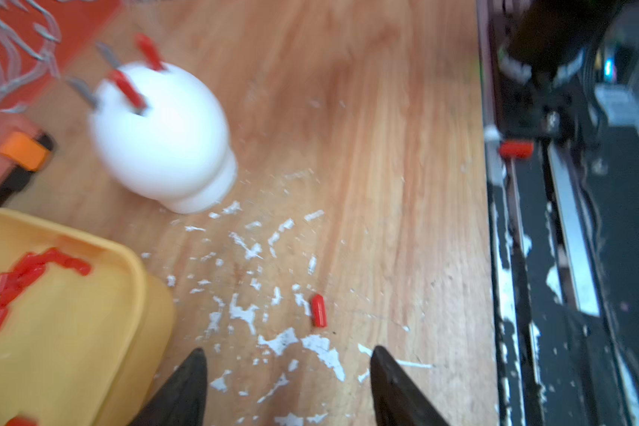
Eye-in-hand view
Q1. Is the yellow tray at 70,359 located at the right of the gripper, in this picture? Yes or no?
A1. no

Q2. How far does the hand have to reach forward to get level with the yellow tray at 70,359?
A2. 88 mm

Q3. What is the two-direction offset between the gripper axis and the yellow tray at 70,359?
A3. left by 197 mm, then down by 124 mm

